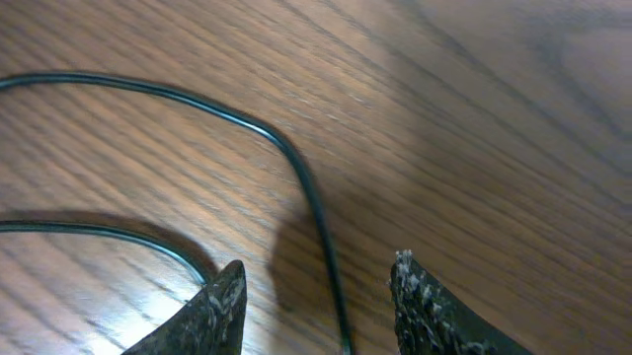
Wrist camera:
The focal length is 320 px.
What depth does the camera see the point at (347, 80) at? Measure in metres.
0.133 m
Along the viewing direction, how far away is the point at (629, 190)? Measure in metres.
0.131 m
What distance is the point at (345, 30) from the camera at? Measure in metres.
0.136 m
